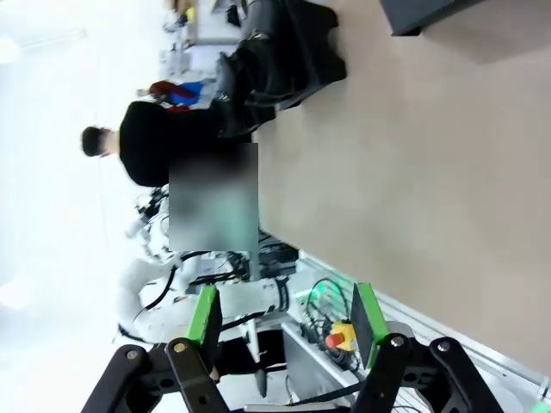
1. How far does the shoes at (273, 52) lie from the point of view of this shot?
52 cm
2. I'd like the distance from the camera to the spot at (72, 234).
394 cm
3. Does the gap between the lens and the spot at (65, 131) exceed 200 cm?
Yes
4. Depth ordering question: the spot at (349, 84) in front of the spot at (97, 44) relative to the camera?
Yes
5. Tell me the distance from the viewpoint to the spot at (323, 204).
70 cm
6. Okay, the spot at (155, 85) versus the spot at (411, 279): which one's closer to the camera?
The spot at (411, 279)
